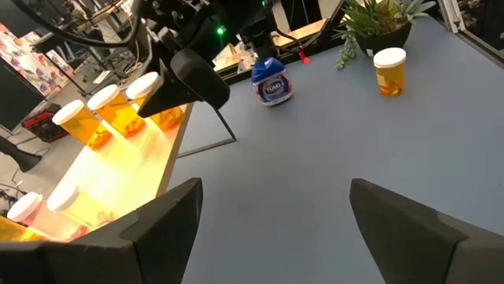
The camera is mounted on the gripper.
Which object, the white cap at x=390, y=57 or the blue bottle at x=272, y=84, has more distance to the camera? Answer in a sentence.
Of the white cap at x=390, y=57 and the blue bottle at x=272, y=84, the more remote from the camera is the blue bottle.

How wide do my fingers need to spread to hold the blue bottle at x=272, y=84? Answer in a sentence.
The blue bottle at x=272, y=84 measures 7.0 centimetres across.

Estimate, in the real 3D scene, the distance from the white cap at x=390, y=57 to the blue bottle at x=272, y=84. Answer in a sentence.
As the crow flies, the white cap at x=390, y=57 to the blue bottle at x=272, y=84 is 20.8 centimetres.

